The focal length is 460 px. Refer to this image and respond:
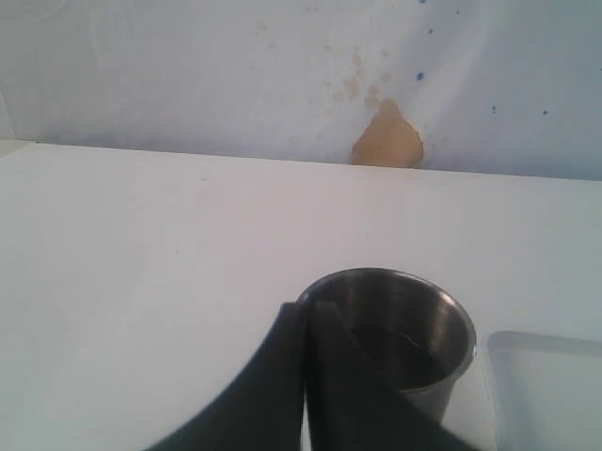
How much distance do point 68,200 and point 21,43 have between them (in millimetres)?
327

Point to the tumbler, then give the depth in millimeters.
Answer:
(414, 329), 265 millimeters

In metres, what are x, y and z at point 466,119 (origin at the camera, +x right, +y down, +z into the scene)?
(0.255, -0.131, 0.714)

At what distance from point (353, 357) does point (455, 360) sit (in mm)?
167

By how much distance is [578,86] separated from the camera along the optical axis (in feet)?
2.196

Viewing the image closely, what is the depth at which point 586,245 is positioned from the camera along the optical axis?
1.745 ft

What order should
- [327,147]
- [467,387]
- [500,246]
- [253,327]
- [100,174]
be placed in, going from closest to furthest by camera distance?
[467,387], [253,327], [500,246], [100,174], [327,147]

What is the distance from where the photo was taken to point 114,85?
0.765 m

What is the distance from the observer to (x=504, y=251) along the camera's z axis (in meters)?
0.515

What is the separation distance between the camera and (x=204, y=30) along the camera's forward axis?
27.97 inches

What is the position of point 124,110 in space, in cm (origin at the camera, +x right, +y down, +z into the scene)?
(-29.5, -15.9, 78.4)

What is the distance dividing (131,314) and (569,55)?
653 mm

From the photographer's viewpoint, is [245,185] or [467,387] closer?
[467,387]

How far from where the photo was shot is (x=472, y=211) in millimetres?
602

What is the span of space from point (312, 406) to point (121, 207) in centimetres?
54.7

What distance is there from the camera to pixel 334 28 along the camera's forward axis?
68.9 cm

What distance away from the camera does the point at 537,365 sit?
1.190ft
